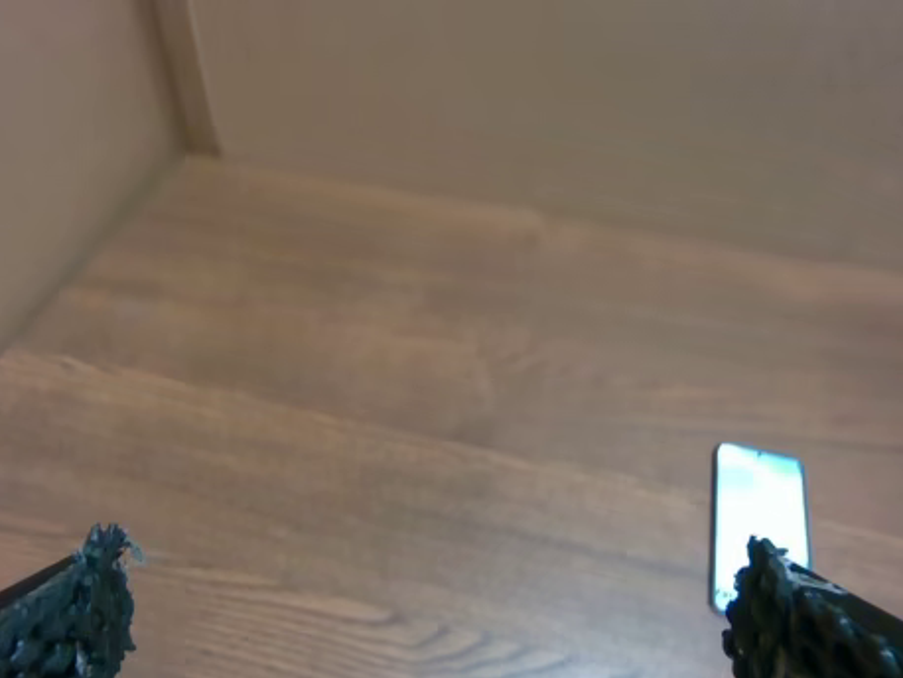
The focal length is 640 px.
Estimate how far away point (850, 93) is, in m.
0.65
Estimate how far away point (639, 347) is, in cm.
67.6
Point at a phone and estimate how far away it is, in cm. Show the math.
Pixel: (760, 475)
Endpoints: (712, 528), (807, 528)
Size in the image = 807 - 712 = 95 px
Actual size ≈ 8.1 cm
Distance = focal length * actual size / size in the image = 640 * 8.1 / 95 = 54.6 cm
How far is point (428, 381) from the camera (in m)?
0.64
